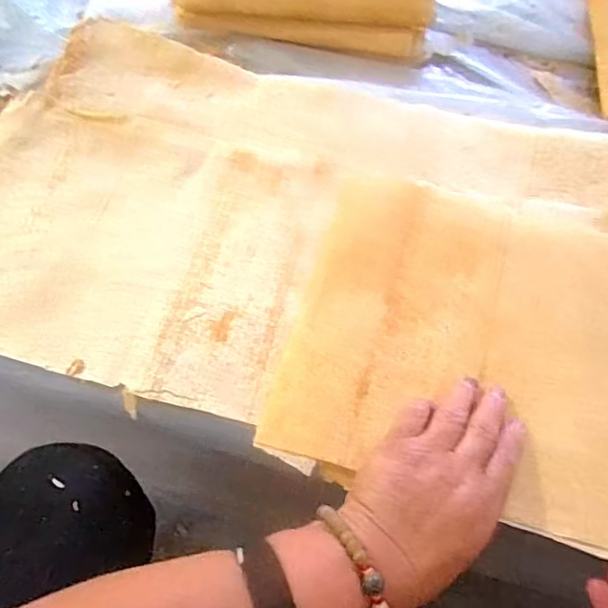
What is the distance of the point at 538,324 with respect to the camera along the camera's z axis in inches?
17.37

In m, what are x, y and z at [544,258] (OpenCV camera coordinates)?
(0.202, -0.038, 0.465)

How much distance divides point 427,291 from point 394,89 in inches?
9.55

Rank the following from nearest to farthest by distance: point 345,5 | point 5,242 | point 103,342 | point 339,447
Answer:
point 339,447, point 103,342, point 5,242, point 345,5

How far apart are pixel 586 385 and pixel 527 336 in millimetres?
54

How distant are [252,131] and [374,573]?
41.0cm

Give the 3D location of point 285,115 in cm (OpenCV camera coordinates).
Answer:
(-1.9, -19.0, 55.3)

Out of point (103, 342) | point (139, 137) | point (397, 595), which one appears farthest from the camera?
point (139, 137)

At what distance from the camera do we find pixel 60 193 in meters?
0.503

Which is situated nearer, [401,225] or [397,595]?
[397,595]

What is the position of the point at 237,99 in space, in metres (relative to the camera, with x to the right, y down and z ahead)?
(-0.068, -0.210, 0.561)

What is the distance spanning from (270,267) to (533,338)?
0.221 meters

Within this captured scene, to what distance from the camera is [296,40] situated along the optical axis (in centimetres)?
61.1

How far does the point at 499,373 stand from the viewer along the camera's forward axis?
42.6 cm

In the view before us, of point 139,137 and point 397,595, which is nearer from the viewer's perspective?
point 397,595

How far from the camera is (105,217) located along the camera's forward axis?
0.492m

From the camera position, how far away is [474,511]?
1.108ft

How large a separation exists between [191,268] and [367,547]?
26.4 centimetres

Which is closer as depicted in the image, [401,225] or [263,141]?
[401,225]

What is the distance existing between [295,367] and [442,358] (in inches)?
4.52

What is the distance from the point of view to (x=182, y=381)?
16.58 inches

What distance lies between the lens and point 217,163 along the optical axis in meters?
0.529

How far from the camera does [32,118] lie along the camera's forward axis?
0.531 meters
